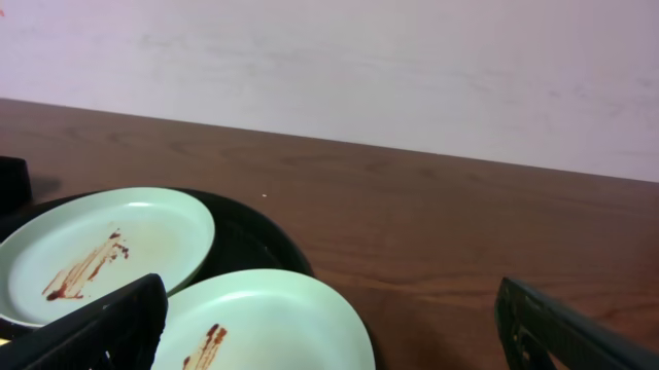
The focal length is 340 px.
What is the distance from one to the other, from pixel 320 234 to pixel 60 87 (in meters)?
0.633

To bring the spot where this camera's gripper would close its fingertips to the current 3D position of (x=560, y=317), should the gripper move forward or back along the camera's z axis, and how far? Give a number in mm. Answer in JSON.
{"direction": "back", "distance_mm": 26}

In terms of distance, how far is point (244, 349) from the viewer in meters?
0.232

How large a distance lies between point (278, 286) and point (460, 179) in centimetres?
36.4

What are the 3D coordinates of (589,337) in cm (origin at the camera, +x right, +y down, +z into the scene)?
(4.8, 2.8, 6.1)

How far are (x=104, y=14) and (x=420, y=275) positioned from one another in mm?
655

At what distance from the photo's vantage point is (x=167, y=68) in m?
0.596

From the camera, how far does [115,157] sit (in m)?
0.491

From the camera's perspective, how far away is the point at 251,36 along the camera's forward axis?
1.802 feet

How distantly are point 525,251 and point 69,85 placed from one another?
82.1cm

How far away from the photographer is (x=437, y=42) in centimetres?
51.9

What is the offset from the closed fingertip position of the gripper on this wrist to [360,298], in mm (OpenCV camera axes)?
(32, 71, 211)

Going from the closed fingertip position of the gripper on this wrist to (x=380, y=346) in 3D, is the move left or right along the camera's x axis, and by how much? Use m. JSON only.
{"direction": "right", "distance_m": 0.043}

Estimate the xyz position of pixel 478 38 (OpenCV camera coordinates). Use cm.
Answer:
(23.3, -22.3, 50.9)

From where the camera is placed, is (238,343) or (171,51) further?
(171,51)

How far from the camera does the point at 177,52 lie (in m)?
0.580

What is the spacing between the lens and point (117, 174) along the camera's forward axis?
0.452 m

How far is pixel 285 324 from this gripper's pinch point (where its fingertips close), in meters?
0.171

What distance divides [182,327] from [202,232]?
10.9cm

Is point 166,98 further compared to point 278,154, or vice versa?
point 166,98

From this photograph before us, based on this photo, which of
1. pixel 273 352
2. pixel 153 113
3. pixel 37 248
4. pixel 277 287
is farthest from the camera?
pixel 153 113

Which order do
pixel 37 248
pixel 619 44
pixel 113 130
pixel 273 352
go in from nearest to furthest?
pixel 273 352 < pixel 37 248 < pixel 619 44 < pixel 113 130

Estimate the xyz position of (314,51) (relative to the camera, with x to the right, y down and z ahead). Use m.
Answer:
(-0.020, -0.216, 0.547)

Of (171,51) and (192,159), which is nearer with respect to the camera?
(192,159)

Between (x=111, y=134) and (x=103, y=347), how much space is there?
594 millimetres

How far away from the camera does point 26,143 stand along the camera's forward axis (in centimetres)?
50.7

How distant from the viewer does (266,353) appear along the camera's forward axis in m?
0.230
